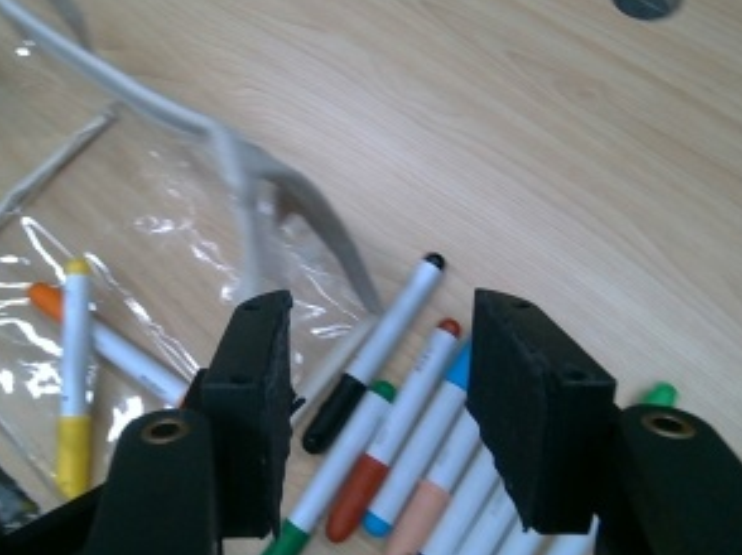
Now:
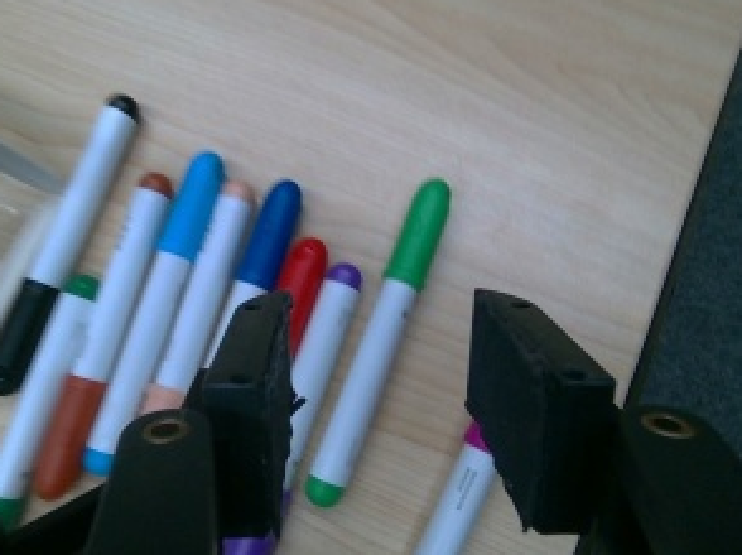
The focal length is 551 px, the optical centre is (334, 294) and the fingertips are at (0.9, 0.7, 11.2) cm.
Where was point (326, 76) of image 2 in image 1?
[589, 276]
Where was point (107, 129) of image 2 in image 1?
[423, 278]
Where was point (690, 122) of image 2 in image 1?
out of view
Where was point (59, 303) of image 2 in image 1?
[365, 398]
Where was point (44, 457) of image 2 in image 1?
[335, 510]
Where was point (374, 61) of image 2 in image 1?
[629, 274]
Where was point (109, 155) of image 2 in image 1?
[420, 296]
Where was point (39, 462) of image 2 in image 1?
[331, 512]
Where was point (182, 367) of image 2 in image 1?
[452, 474]
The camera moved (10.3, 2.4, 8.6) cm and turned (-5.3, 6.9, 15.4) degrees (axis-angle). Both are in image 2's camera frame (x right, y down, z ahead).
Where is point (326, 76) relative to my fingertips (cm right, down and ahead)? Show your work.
Same point in image 1: (589, 276)
Lens distortion: small
Corrected for the turn = (589, 276) rotated by (5.3, -6.9, -15.4) degrees = (496, 171)
Shift in x = 496 − 326 = 170 px
Pixels from centre = 496 − 334 = 162 px
Depth = (focal length × move right − pixels from centre × move ahead) / shift = (551 × 10.3 − 162 × 8.6) / 170 = (5675.3 − 1393.2) / 170 = 4282.1 / 170 = 25.2 cm
Right of the camera = (x − centre x) × depth / focal length = (326 − 334) × 25.2 / 551 = -0.4 cm
Down from the camera = (y − centre y) × depth / focal length = (76 − 294) × 25.2 / 551 = -10.0 cm
Offset = (right, down, depth) − fingertips = (-0.4, -10.0, 25.2) − (0.9, 0.7, 11.2) = (-1.3, -10.7, 14.0) cm
If I closed now, would that point be between the fingertips? no
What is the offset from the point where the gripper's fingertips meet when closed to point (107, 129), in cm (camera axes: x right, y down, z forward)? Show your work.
Same point in image 1: (423, 278)
Lens distortion: small
Corrected for the turn = (423, 278) rotated by (5.3, -6.9, -15.4) degrees = (343, 213)
Shift in x = 343 − 107 = 236 px
Pixels from centre = 343 − 334 = 9 px
Depth = (focal length × move right − pixels from centre × move ahead) / shift = (551 × 10.3 − 9 × 8.6) / 236 = (5675.3 − 77.4) / 236 = 5597.9 / 236 = 23.7 cm
Right of the camera ≈ -9.9 cm
Down from the camera ≈ -7.2 cm
Offset = (right, down, depth) − fingertips = (-9.9, -7.2, 23.7) − (0.9, 0.7, 11.2) = (-10.8, -7.9, 12.5) cm
If I closed now, would that point be between the fingertips? no
